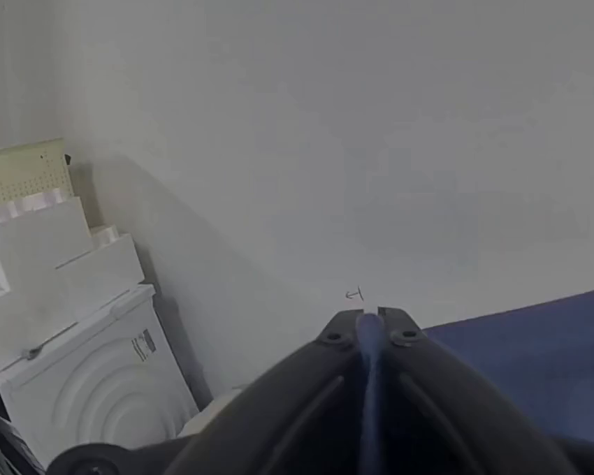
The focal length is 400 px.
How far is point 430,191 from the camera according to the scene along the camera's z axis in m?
0.856

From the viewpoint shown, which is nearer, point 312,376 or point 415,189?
point 312,376

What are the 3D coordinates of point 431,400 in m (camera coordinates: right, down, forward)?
(0.026, 0.035, 0.075)

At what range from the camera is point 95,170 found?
1.310 metres

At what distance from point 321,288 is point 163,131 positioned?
0.637 m

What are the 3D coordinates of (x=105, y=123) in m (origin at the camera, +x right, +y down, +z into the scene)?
(-0.656, -0.347, 1.222)

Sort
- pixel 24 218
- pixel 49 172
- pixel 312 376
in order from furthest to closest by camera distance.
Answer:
1. pixel 49 172
2. pixel 24 218
3. pixel 312 376

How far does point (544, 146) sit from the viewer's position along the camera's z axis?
71.5 centimetres

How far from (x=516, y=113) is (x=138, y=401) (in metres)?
1.224

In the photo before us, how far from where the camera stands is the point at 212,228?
1.149 metres

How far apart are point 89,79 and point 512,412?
1479mm

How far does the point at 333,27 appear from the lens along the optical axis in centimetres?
81.9

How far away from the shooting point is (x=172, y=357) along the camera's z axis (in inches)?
48.04

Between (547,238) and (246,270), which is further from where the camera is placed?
(246,270)

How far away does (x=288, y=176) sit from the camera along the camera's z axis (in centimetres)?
99.0

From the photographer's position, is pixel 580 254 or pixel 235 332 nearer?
pixel 580 254

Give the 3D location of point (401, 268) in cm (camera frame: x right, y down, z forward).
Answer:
(25.0, 8.0, 94.7)

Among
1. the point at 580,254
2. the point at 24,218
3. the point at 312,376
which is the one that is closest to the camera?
the point at 312,376

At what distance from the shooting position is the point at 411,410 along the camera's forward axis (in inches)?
3.26

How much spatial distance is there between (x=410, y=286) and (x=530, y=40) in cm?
64.0

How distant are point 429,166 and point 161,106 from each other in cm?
77.9

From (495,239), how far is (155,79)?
102.5 cm

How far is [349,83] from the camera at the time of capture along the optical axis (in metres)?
0.849
